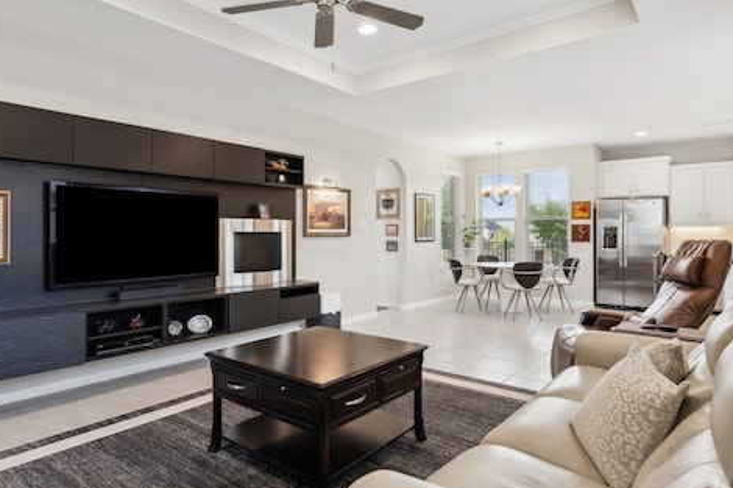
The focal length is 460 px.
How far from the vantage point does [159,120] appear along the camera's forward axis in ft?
13.7

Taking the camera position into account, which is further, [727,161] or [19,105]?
[727,161]

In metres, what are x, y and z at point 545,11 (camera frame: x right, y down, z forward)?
(1.39, -1.81, 3.56)

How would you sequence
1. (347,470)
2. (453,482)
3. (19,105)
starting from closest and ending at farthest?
(453,482) < (347,470) < (19,105)

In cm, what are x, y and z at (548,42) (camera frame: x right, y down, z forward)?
(145, -161, 365)

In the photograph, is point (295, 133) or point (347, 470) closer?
point (347, 470)

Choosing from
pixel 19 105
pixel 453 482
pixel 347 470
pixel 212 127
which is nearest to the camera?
pixel 453 482

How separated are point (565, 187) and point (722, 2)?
210 inches

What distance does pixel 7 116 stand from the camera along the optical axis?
315 cm

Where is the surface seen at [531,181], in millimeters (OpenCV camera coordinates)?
(3061, -1167, 8587)

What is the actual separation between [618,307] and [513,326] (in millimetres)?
2683

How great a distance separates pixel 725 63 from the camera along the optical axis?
161 inches

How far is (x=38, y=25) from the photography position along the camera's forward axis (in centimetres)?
327

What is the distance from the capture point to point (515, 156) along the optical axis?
8621 mm

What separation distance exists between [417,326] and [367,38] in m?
3.59

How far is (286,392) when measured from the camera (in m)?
2.24

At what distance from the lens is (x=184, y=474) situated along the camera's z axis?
93.0 inches

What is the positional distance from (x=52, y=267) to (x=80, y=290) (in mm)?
294

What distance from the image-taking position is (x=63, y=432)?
286 cm

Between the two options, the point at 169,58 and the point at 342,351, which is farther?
the point at 169,58

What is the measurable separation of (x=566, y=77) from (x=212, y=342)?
4.33m

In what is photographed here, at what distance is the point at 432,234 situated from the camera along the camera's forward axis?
26.8 ft

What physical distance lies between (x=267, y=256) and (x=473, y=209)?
527cm
